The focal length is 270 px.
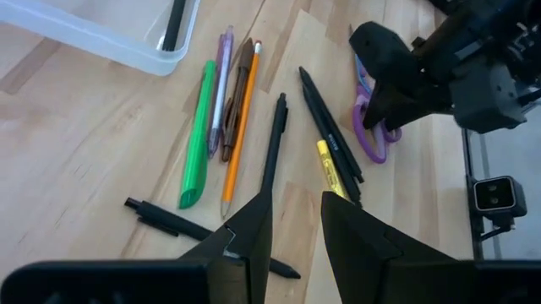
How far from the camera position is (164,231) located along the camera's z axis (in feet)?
0.71

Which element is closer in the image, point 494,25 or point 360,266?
point 360,266

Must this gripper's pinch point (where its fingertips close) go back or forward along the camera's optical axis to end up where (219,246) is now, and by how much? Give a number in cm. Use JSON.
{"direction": "back", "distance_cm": 4.6}

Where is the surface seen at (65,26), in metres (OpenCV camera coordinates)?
(-0.154, -0.096, 0.201)

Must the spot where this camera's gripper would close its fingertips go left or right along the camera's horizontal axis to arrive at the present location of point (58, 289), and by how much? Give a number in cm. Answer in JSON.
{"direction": "left", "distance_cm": 3.9}

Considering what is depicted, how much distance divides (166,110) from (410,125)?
0.35 m

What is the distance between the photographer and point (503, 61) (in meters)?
0.22

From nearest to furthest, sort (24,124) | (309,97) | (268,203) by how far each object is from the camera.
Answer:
(268,203), (24,124), (309,97)

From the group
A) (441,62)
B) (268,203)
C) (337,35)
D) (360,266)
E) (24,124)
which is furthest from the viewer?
(337,35)

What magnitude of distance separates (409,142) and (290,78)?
0.20 meters

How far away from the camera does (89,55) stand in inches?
9.03

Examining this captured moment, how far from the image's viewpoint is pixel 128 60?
0.23m

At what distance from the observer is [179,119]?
250 mm

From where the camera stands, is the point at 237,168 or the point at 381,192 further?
the point at 381,192

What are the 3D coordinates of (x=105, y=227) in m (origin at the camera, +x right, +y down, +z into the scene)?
(-0.124, 0.053, 0.200)

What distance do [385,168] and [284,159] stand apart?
0.495ft

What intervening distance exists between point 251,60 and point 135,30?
0.383 feet

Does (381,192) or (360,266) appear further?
(381,192)

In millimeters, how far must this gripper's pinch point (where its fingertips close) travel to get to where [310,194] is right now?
183

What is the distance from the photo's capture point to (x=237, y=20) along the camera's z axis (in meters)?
0.32

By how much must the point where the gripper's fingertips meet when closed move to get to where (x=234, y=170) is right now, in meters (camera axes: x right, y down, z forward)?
(-0.046, -0.006, 0.145)

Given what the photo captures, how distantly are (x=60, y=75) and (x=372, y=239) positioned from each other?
259 mm

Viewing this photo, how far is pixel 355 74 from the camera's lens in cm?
39.8

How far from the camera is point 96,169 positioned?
0.685ft

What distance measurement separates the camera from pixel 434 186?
0.39 metres

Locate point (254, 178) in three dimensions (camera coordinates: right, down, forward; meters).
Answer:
(-0.018, 0.022, 0.265)

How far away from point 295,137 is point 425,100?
0.454 feet
